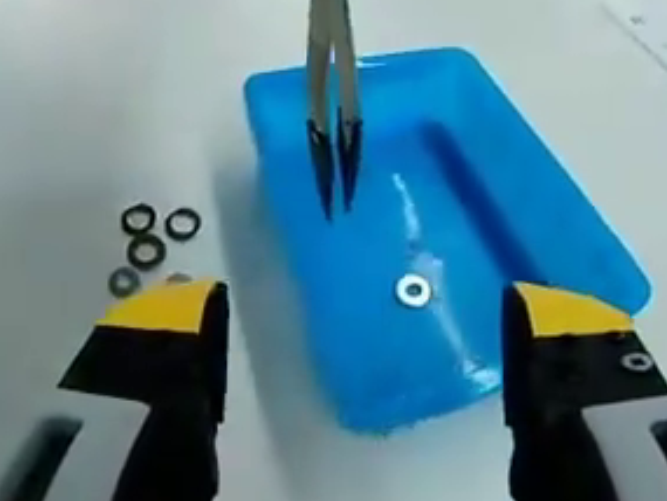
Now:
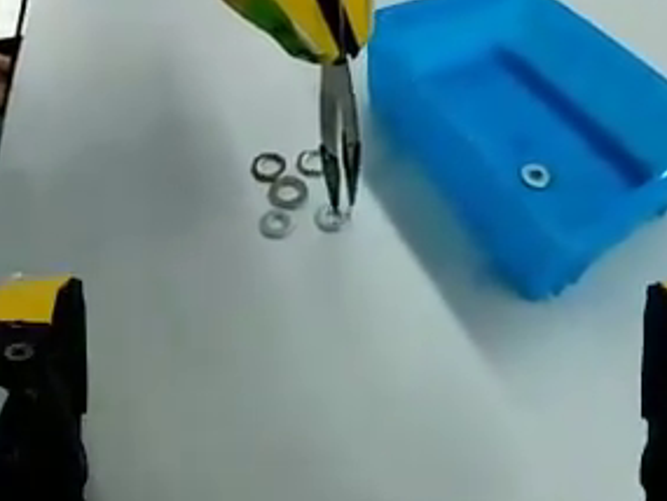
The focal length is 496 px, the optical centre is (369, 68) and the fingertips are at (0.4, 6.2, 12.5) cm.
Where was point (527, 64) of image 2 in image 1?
[456, 149]
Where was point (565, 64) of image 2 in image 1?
[492, 157]
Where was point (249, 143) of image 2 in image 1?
[134, 189]
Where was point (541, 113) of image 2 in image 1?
[453, 212]
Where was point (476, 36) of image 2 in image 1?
[405, 108]
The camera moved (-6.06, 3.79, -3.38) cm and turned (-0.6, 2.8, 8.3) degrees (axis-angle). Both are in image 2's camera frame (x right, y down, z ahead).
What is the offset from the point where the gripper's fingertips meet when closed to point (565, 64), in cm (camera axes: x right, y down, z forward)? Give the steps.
Match in image 1: (492, 157)
Lens distortion: too large to triangulate
Depth ≈ 28.2 cm
Right of the camera ≈ 11.7 cm
Down from the camera ≈ -0.2 cm
From the fingertips = (right, down, depth) − fingertips = (11.7, -0.2, 28.2) − (0.4, 6.2, 12.5) = (11.3, -6.4, 15.7) cm
Between the fingers? no
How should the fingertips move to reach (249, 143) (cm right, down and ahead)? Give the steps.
Match in image 1: (134, 189)
Lens distortion: too large to triangulate
Depth ≈ 26.0 cm
Right of the camera ≈ -6.5 cm
Down from the camera ≈ 4.1 cm
From the fingertips = (right, down, depth) − fingertips = (-6.5, 4.1, 26.0) − (0.4, 6.2, 12.5) = (-6.9, -2.1, 13.5) cm
Between the fingers? no
